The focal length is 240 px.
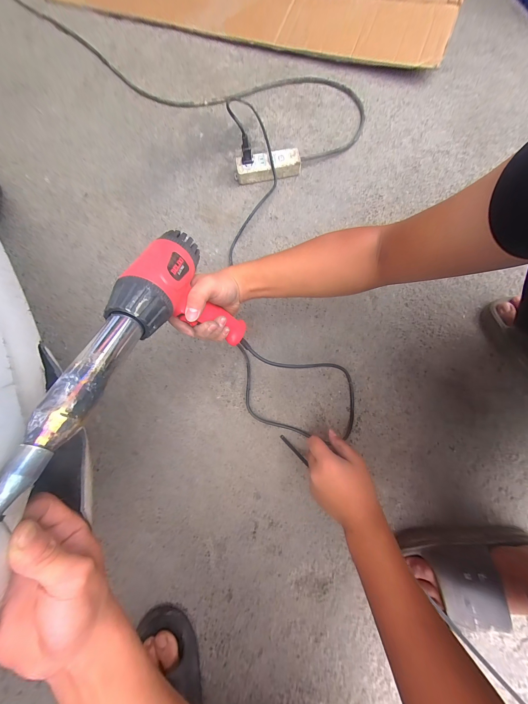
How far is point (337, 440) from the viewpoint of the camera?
1.232 ft

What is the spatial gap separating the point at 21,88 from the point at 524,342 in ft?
4.52

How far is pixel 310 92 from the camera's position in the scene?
64.7cm

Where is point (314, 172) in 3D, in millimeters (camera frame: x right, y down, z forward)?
(125, -442, 586)

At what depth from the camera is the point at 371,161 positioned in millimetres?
589

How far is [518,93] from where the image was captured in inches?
22.91

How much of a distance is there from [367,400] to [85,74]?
112.7 centimetres

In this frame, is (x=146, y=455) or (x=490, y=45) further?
(x=490, y=45)

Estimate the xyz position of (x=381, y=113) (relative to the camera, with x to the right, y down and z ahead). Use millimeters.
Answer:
(301, -610, 610)

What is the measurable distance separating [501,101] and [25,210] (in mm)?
1186

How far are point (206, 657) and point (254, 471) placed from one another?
295mm

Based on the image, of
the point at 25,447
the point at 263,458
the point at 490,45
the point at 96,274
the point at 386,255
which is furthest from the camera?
the point at 490,45

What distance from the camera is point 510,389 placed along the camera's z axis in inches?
18.45

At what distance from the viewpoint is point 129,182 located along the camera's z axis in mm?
604

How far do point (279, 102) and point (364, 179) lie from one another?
32.9 cm

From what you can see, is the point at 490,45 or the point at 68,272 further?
the point at 490,45

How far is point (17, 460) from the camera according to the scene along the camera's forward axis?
14.2 cm

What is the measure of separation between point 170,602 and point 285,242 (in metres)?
0.73

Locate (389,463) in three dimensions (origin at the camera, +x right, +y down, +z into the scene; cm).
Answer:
(23.7, 21.1, 45.0)

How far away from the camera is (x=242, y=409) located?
48.1cm

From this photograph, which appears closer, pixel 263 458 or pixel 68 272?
pixel 263 458

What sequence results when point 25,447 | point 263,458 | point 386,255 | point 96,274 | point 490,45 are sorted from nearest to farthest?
point 25,447 → point 386,255 → point 263,458 → point 96,274 → point 490,45

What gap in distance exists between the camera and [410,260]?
0.31m
